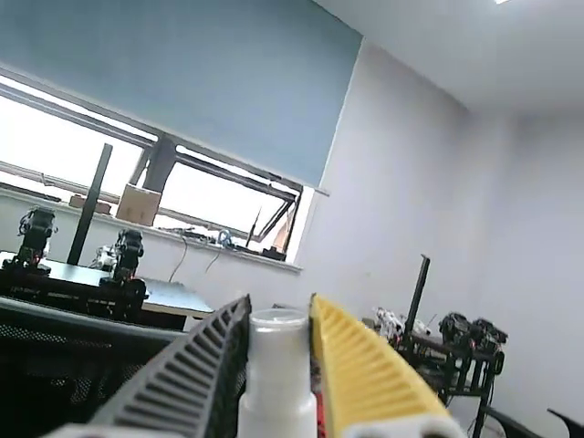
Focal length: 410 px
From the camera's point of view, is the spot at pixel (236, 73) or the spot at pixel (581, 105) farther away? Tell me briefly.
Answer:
I'd go with the spot at pixel (581, 105).
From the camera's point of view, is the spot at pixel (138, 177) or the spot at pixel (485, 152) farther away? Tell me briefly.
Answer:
I'd go with the spot at pixel (485, 152).
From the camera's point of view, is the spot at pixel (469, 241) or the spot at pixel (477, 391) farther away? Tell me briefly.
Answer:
I'd go with the spot at pixel (469, 241).
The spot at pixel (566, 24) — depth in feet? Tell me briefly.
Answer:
7.0 ft.
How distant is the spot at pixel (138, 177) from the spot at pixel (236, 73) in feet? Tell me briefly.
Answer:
Approximately 2.6 ft.
